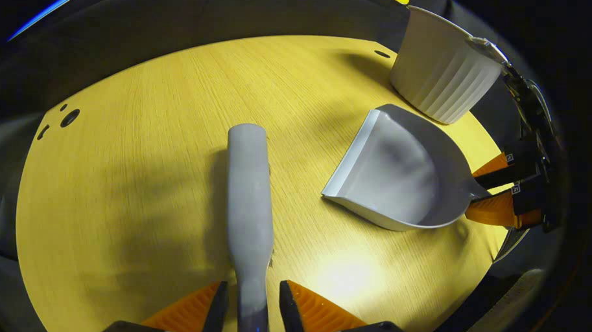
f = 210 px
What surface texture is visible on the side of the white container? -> The side of the white container has a ribbed texture.
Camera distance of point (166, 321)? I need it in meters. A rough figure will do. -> Around 0.06 meters
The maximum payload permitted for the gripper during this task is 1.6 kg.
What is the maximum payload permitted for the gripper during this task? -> The maximum permitted payload is 1.6 kg.
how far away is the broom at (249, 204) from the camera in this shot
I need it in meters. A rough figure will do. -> Around 0.14 meters
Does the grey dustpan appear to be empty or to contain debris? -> The grey dustpan appears to be empty.
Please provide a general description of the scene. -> A yellow work surface is viewed from above, with a long grey implement extending from the orange-tipped gripper at the lower edge. A dustpan is held by a second gripper on the right, and a white container stands near the upper right.
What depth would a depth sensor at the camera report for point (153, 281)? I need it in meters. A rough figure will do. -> Around 0.12 meters
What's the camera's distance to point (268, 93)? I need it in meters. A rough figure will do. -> Around 0.28 meters
